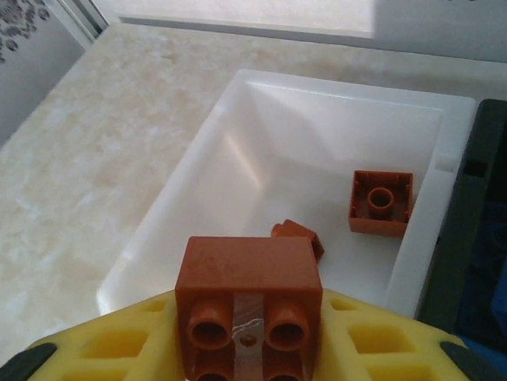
To be at the white bin at (183,171), must the orange-brown brick at (248,279) go farther from the camera or closer to it? Answer: Farther
If the goal is to move the gripper away from the white bin at (183,171), is the correct sideways direction left or right? Answer: Right
Where is the orange-brown brick at (248,279) vertically in the frame compared to the white bin at (183,171), up or down? Answer: Down
